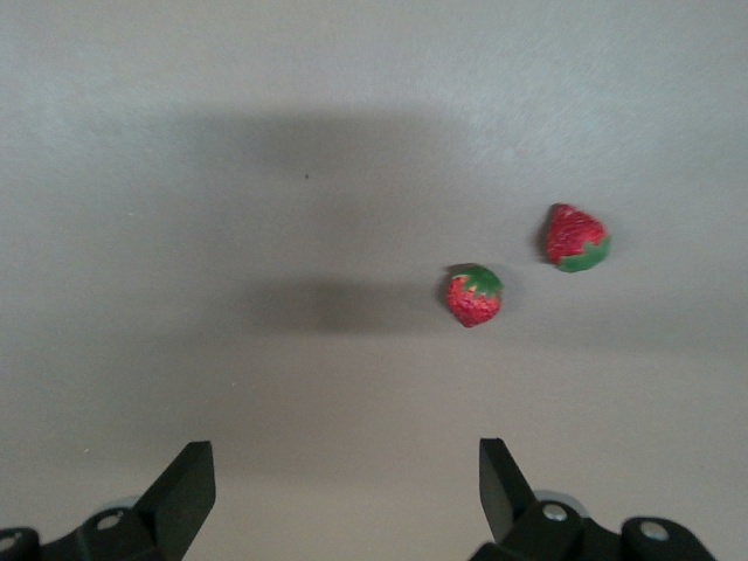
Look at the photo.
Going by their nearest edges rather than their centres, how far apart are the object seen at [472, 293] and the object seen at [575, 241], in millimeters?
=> 29
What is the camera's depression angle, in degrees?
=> 71
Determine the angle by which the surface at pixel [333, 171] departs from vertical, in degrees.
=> 90
